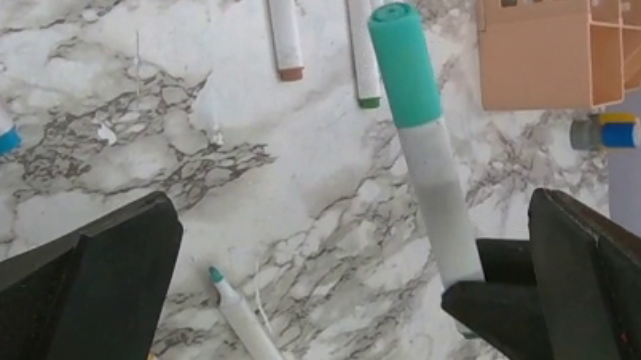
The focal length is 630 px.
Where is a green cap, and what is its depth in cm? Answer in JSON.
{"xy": [396, 23], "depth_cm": 14.4}
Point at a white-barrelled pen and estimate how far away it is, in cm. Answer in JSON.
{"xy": [236, 309], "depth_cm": 29.0}
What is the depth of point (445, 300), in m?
0.193
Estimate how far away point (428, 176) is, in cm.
16.8
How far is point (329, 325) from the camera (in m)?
0.353
